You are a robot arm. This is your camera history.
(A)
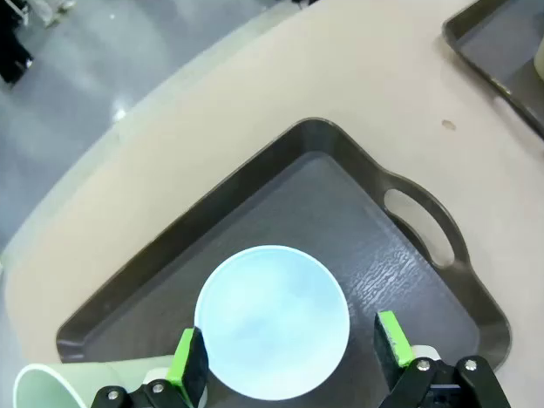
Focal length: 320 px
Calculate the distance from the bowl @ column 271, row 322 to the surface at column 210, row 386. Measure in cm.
I'd say 11.1 cm.

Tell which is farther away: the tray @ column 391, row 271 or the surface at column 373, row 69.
The surface at column 373, row 69 is further.

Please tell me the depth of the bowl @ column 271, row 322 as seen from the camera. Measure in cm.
Somewhere near 21.7 cm.

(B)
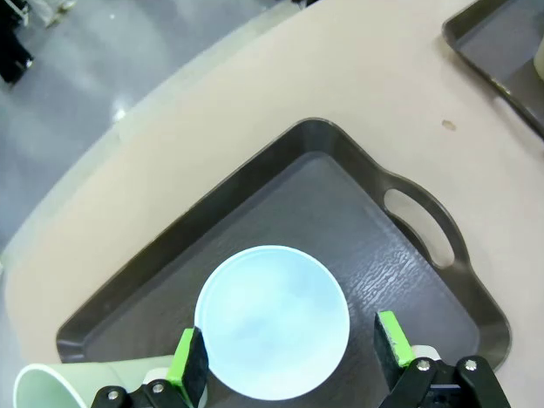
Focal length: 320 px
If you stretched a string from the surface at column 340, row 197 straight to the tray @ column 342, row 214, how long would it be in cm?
It comes to 1.7 cm.

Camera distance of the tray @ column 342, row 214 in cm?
Depth: 27.9 cm.

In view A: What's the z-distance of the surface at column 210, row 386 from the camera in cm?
Around 25.9 cm.

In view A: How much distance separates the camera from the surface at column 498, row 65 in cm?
Its depth is about 28.4 cm.

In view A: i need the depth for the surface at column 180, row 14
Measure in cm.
Maybe 168.6 cm.

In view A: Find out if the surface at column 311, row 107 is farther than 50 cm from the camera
No

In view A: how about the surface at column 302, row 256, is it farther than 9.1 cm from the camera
Yes

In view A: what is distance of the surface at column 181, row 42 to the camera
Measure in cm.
160.8 cm from the camera.

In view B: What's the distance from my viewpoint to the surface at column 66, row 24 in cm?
Approximately 209.5 cm.

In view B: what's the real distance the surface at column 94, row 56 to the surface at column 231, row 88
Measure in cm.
My estimate is 207.3 cm.

